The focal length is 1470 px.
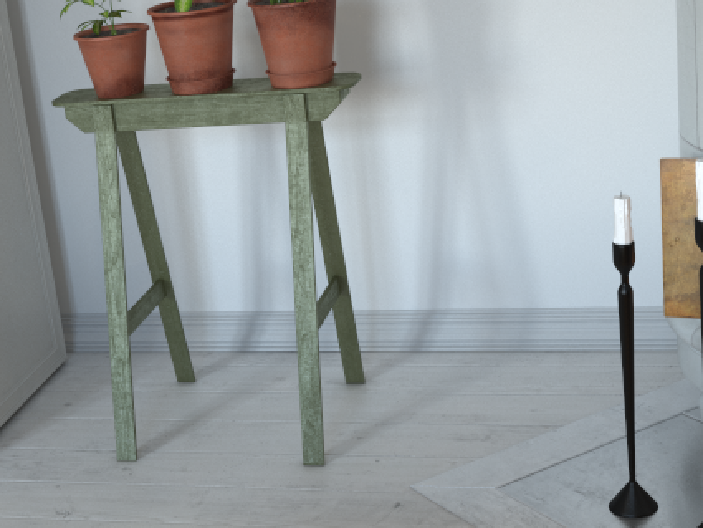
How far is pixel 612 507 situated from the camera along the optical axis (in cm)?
280

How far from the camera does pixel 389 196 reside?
3.57 meters

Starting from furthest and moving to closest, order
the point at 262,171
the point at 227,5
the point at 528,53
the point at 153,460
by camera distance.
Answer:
the point at 262,171, the point at 528,53, the point at 153,460, the point at 227,5

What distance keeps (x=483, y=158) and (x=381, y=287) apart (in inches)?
16.6

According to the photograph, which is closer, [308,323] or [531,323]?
[308,323]

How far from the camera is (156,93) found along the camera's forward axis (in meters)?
3.08

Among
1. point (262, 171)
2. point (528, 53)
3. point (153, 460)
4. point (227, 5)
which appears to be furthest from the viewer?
point (262, 171)

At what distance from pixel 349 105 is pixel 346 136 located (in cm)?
8

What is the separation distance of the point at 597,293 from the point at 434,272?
0.39 m

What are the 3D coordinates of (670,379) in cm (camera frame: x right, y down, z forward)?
(71, 26, 334)

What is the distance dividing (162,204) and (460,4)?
35.8 inches

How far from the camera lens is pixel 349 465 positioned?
3.08 metres

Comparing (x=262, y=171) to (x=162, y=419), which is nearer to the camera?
(x=162, y=419)

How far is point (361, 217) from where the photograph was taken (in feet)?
11.8

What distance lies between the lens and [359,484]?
9.84 feet

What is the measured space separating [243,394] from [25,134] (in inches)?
32.9

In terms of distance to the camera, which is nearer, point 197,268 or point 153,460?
point 153,460

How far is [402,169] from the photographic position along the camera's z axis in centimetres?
354

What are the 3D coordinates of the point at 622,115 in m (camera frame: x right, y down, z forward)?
(0.61, -0.34, 3.39)

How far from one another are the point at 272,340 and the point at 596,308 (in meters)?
0.80

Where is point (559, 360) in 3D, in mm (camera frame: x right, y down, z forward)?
(487, 226, 3504)

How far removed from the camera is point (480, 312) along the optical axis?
3.62 m

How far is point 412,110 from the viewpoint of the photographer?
3.49 meters
